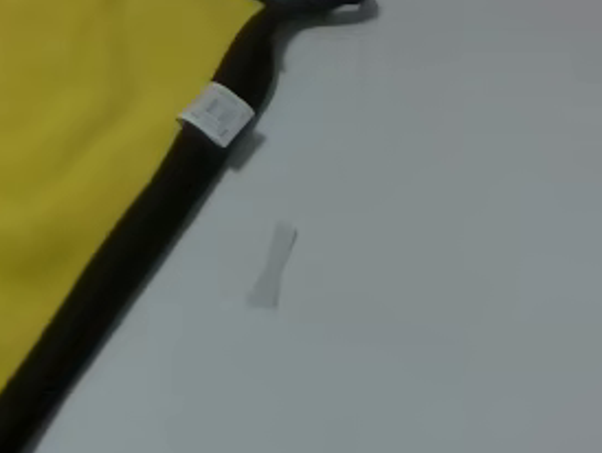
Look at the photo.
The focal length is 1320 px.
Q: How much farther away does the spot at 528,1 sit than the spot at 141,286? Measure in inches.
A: By about 4.7 in.
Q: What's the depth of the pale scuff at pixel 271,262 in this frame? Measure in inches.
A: It's about 19.1 in away.
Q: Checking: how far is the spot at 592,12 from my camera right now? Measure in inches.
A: Estimated at 23.2 in.
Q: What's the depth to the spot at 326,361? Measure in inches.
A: Maybe 17.9 in.
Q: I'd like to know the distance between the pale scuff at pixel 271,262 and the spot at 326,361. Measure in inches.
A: Somewhere around 1.9 in.
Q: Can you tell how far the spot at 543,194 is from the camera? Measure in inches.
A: It's roughly 20.2 in from the lens.
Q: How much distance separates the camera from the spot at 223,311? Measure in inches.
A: Approximately 18.4 in.
